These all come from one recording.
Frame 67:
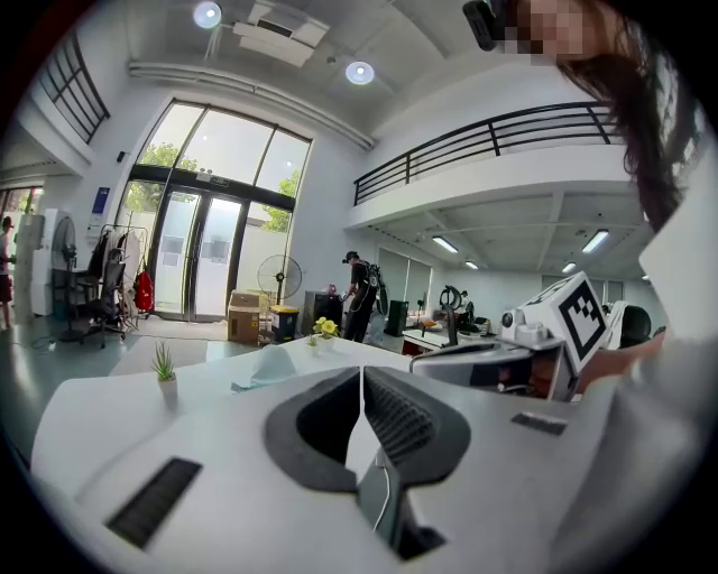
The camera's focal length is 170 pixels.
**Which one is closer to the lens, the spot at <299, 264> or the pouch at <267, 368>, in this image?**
pouch at <267, 368>

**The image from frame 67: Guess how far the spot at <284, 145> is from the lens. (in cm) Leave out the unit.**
293

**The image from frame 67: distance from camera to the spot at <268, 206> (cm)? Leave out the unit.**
299

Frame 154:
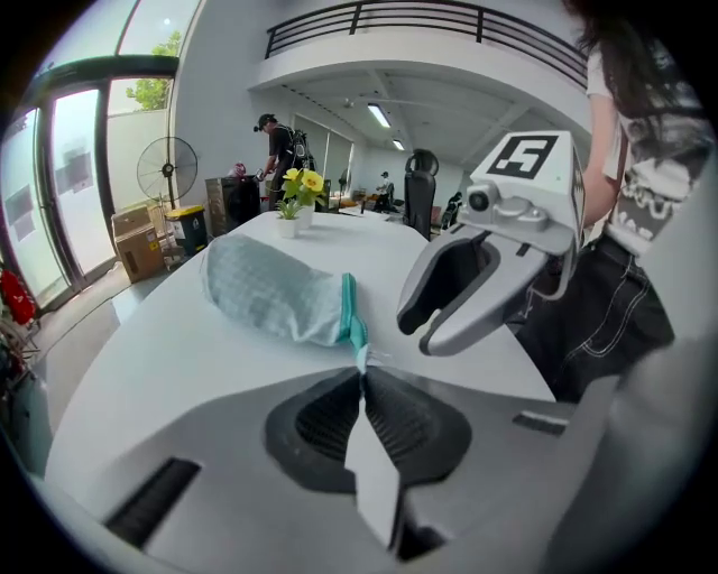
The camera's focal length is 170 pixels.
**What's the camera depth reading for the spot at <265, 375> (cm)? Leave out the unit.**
13

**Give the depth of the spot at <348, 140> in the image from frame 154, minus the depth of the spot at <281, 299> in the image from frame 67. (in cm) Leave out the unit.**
129

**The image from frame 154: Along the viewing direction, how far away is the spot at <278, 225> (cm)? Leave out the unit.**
36

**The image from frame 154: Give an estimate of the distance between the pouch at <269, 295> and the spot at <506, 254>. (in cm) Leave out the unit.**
20

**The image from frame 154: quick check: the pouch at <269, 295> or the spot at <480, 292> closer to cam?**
spot at <480, 292>

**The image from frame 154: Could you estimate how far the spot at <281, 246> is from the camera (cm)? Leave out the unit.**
34

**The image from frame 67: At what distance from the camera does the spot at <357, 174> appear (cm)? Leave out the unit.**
377

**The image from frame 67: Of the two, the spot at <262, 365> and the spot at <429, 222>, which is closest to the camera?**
spot at <262, 365>

